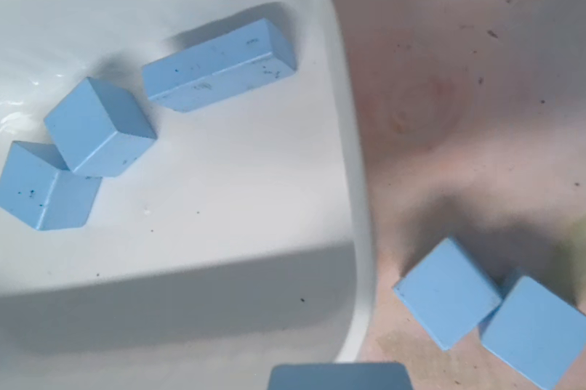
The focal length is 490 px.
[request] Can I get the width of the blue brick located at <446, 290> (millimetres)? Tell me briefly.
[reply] Around 29 mm across.
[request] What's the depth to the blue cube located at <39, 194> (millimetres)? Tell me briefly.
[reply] Somewhere near 228 mm.
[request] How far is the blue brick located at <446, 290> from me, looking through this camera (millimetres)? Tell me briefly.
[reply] The depth is 184 mm.
